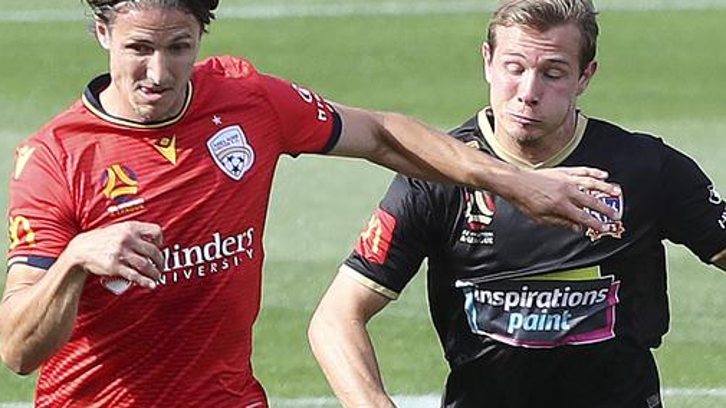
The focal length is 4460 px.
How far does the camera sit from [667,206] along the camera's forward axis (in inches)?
599

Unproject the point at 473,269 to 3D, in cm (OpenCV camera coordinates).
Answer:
(37, 22, 1508)

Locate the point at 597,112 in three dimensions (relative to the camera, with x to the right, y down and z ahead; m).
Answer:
(1.94, -0.75, 36.87)

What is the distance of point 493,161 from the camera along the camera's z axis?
1388cm

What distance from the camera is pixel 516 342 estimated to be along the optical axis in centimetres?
1499

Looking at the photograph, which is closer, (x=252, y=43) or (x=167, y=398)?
(x=167, y=398)

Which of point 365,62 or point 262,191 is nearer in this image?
point 262,191

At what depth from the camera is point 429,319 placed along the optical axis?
82.5 feet

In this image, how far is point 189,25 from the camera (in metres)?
13.2

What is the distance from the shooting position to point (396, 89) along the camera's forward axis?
38500mm

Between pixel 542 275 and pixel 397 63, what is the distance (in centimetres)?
2538

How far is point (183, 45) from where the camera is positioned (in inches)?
517

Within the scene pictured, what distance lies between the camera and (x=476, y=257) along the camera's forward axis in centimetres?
1505

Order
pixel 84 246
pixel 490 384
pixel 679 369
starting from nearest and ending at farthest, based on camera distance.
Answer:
pixel 84 246 < pixel 490 384 < pixel 679 369

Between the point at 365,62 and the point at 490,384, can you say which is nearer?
the point at 490,384

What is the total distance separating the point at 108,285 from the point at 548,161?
2819mm

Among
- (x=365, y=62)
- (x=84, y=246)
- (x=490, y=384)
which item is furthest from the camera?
(x=365, y=62)

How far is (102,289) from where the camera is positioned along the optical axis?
519 inches

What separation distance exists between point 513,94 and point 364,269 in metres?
0.83

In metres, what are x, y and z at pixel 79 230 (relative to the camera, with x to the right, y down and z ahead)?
(-0.83, 0.08, 13.09)

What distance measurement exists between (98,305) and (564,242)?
2381 mm

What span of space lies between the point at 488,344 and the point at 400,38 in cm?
2723

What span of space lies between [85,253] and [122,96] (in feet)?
5.51
